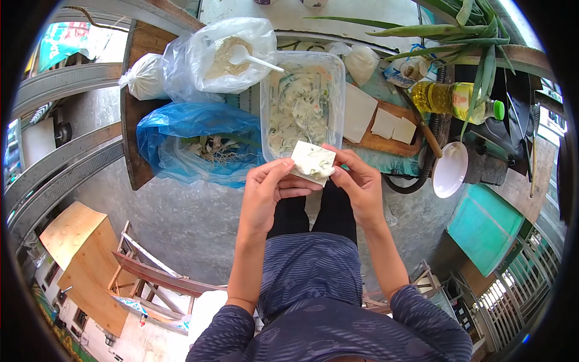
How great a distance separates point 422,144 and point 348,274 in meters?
0.403

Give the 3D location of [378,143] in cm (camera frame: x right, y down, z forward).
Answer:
(20.3, -8.0, 38.4)

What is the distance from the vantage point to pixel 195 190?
51.94 inches

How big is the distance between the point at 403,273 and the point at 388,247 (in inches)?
3.92

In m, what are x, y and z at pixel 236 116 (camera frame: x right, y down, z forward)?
(-0.090, -0.105, 0.294)

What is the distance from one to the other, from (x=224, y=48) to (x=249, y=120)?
0.139 metres

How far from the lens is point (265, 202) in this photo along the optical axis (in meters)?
0.214

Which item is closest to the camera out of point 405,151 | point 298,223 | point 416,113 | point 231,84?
point 231,84

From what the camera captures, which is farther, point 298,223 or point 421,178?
point 298,223

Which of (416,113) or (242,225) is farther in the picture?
(416,113)

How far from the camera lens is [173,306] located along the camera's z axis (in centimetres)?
183.2

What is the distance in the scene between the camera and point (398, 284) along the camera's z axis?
282 mm

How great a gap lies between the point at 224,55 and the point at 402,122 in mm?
395

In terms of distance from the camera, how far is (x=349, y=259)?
0.481 meters

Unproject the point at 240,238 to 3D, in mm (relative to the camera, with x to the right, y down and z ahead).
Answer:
(-65, 81, 233)

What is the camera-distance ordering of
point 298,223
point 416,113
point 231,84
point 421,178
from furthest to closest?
point 298,223 → point 421,178 → point 416,113 → point 231,84

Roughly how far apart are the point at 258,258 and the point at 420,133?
463 mm

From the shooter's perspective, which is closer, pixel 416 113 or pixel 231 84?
pixel 231 84

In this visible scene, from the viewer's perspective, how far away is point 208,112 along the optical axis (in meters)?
0.234

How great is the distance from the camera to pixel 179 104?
0.696 ft

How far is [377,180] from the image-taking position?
0.759ft

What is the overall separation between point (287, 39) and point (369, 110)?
0.224 m

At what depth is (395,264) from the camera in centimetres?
27.3
